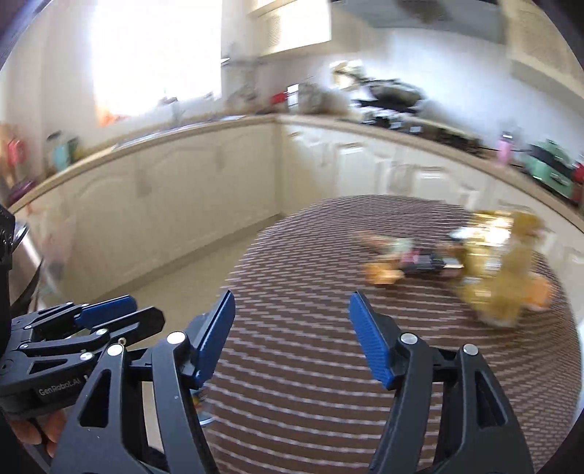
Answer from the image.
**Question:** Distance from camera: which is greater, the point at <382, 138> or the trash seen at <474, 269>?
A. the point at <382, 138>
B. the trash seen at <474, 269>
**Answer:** A

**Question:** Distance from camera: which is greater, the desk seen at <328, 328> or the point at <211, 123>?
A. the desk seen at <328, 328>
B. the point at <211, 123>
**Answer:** B

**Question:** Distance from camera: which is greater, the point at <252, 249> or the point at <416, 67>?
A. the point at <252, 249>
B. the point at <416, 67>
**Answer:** B

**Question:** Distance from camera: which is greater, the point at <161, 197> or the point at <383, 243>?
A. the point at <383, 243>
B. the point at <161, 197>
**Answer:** B

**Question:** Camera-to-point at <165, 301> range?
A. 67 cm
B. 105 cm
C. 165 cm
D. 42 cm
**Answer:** B

